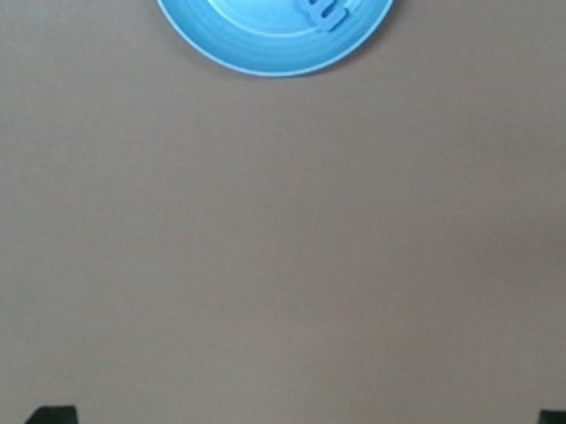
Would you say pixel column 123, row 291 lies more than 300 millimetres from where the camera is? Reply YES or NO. YES
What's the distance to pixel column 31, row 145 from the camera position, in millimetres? 659 millimetres from the camera.
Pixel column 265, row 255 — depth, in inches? 25.8 inches from the camera.
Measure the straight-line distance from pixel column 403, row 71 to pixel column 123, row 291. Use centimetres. Around 30.0 centimetres.
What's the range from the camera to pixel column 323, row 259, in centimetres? Maybe 65.0 centimetres.
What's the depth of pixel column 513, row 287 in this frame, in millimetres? 635 millimetres or so.
